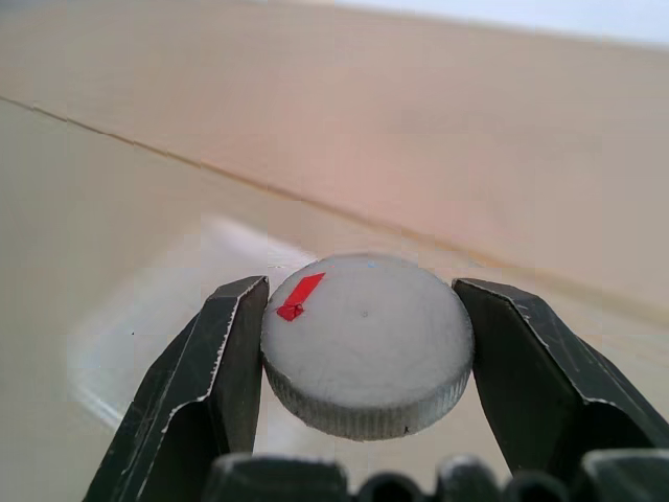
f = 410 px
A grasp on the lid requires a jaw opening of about 44 mm.
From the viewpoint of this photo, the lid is 84 mm away.
